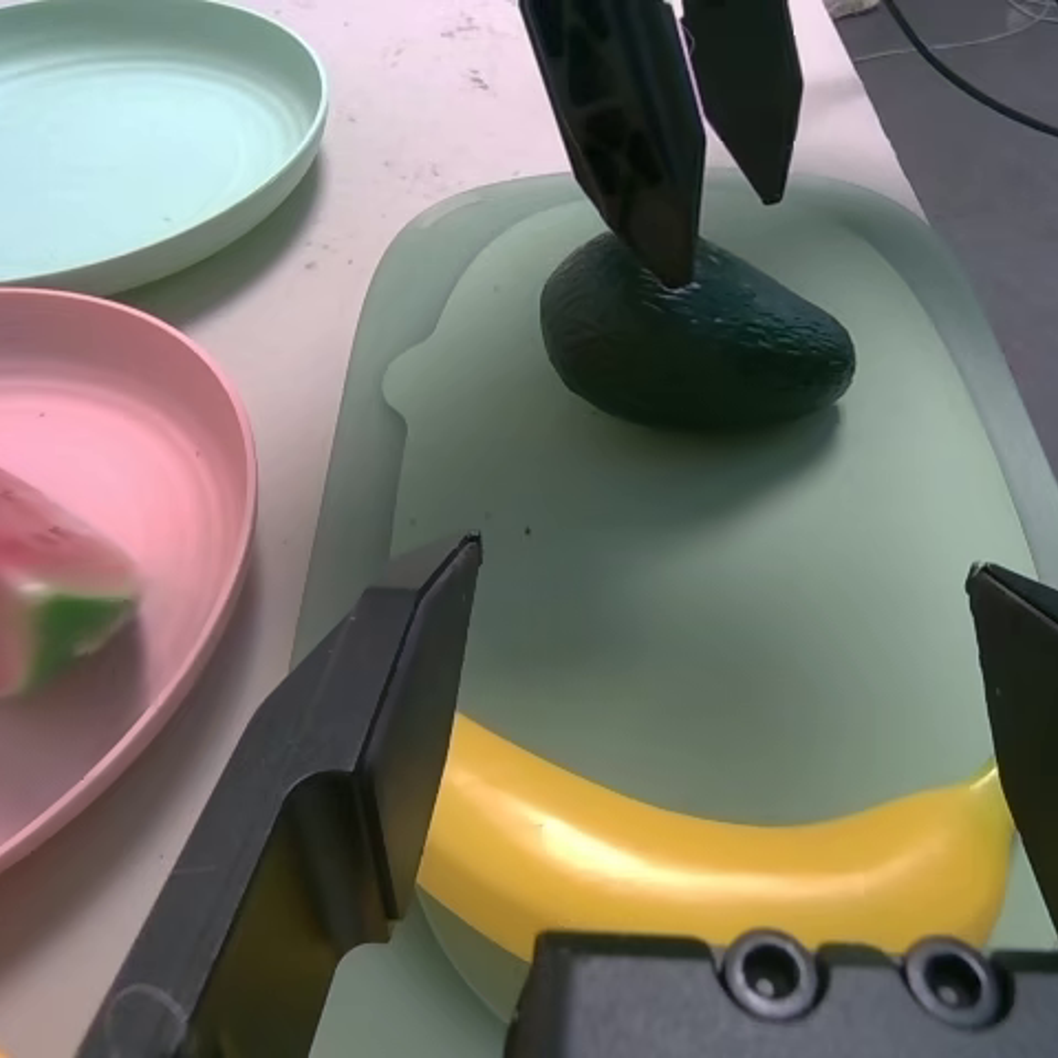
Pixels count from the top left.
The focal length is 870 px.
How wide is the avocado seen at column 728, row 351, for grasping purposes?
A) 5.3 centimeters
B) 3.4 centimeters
A)
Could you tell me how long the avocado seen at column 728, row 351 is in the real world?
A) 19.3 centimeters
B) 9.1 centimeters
B)
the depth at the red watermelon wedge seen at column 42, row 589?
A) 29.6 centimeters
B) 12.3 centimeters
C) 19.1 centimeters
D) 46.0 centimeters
C)
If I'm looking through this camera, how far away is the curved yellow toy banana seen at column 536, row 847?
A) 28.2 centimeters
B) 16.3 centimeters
B)
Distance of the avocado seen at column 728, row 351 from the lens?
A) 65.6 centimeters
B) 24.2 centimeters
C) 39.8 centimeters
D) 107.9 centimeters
B)
